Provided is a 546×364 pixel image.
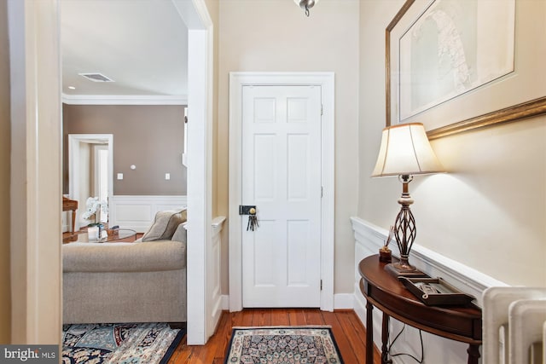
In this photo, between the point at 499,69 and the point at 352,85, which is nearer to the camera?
the point at 499,69

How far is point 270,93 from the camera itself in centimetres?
208

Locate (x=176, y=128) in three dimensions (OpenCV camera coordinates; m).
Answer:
(-1.98, -1.10, 4.80)

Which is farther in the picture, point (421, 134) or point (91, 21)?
point (91, 21)

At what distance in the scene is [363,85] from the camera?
6.51 feet

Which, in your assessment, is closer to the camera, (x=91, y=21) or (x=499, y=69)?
(x=499, y=69)

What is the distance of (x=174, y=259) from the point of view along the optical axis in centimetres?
173

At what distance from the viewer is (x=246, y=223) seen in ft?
6.89

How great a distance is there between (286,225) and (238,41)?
1691 millimetres

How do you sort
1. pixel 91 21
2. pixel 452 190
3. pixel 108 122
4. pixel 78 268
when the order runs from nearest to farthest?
pixel 452 190
pixel 78 268
pixel 91 21
pixel 108 122

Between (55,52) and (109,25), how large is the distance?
2738 mm

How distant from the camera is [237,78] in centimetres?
206

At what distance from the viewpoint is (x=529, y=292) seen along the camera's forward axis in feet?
1.94

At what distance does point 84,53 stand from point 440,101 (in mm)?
4104

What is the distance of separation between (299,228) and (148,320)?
4.56 ft

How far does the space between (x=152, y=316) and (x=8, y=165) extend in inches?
69.4

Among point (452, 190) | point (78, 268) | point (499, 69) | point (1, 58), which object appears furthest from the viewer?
point (78, 268)

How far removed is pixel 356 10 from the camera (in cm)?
209

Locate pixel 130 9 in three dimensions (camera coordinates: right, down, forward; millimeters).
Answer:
(-1391, -1677, 2285)

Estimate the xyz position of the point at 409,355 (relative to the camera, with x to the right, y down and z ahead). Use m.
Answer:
(0.75, 0.95, 1.28)

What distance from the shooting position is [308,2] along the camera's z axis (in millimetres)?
1647

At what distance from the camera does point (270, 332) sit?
1.79 metres

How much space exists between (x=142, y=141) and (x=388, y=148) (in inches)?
196
